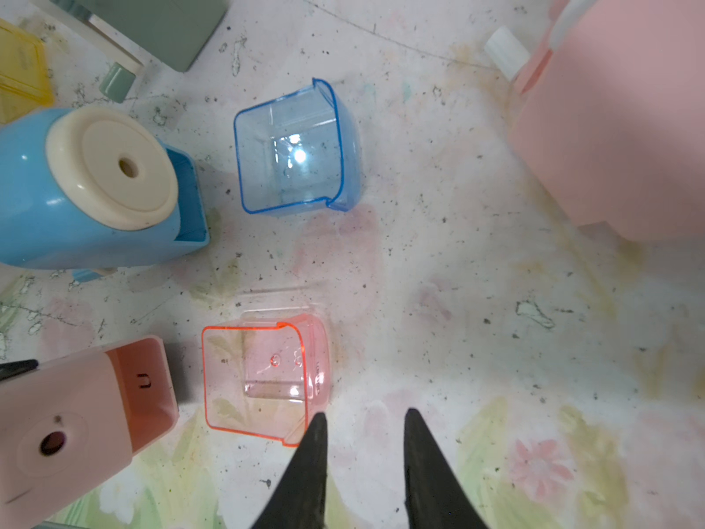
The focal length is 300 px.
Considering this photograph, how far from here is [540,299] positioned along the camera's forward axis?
140 mm

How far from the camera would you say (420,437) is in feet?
0.264

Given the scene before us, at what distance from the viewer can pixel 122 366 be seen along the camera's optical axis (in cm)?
17.6

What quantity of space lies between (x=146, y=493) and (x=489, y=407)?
0.233 meters

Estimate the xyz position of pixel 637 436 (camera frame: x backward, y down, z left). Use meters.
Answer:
(-0.131, 0.073, -0.130)

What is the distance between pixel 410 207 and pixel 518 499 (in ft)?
0.479

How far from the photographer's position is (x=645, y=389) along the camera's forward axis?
0.129m

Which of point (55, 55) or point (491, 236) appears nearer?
point (491, 236)

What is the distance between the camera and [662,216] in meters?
0.080

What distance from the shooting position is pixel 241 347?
0.614 ft

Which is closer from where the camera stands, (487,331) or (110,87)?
(487,331)

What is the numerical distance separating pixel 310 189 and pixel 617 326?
0.165 m

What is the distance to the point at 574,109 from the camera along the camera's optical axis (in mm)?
85

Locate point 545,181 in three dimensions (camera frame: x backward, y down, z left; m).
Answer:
(-0.128, -0.035, -0.086)

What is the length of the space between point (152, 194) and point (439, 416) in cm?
17.3

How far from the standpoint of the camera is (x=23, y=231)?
0.396 feet

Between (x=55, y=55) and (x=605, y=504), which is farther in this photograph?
(x=55, y=55)
